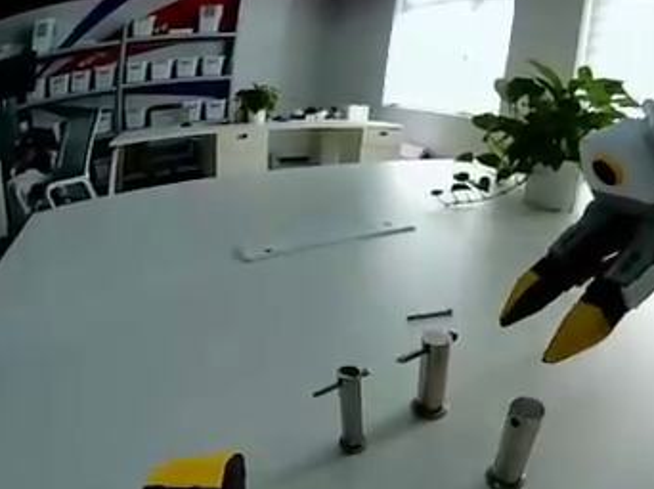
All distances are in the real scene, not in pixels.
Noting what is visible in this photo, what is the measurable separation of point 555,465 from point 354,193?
74.9 centimetres

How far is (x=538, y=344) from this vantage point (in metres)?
0.340

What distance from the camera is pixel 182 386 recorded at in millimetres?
304

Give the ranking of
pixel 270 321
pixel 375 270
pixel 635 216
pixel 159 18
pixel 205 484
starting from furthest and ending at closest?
pixel 159 18
pixel 375 270
pixel 270 321
pixel 635 216
pixel 205 484

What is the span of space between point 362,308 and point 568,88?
0.751 meters

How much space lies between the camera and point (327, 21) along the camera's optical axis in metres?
5.405

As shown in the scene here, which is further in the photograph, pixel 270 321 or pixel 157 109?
pixel 157 109

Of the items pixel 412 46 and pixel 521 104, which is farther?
pixel 412 46

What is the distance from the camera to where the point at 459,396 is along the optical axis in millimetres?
284

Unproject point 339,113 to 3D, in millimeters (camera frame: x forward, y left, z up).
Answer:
(4121, -75, 1368)

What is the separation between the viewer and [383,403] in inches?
11.12

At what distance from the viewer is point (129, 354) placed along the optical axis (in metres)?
0.344

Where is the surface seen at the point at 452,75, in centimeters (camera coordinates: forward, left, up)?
(353.8, -110.6, 166.0)

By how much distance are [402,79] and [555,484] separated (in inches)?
180.27

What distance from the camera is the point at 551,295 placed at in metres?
0.262

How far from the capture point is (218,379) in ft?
1.030

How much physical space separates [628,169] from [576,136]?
65.6 cm

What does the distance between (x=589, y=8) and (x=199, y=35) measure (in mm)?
4424

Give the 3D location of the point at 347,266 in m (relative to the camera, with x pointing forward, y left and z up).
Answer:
(0.524, -0.026, -0.028)

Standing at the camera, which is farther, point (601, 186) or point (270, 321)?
point (270, 321)

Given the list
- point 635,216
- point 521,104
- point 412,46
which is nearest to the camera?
point 635,216

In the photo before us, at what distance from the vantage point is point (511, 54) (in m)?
2.761

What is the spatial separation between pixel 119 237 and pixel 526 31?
3143 millimetres
